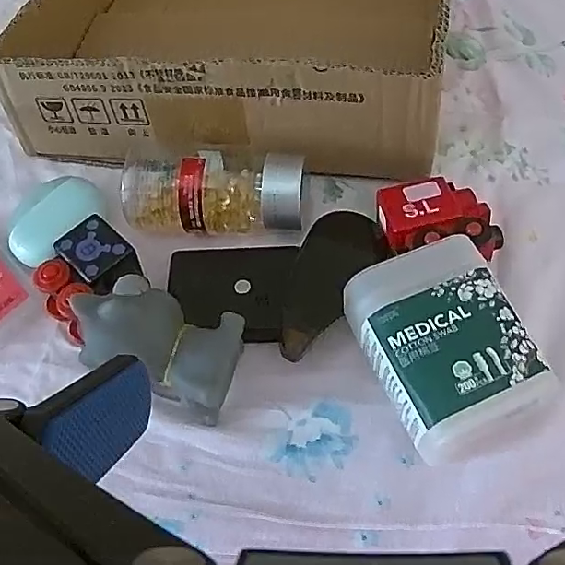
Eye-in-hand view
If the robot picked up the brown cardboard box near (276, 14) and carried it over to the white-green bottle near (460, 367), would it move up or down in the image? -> down
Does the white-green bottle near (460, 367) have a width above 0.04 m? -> Yes.
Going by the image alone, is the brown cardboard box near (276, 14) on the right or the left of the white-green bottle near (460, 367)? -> left
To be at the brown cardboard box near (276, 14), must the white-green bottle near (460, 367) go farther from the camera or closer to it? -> farther
